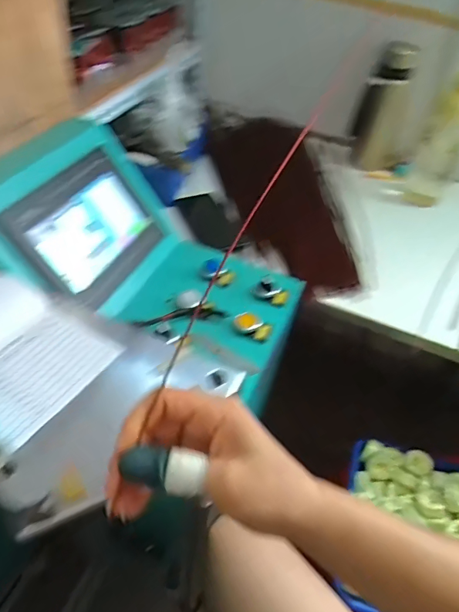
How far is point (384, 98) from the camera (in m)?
0.883
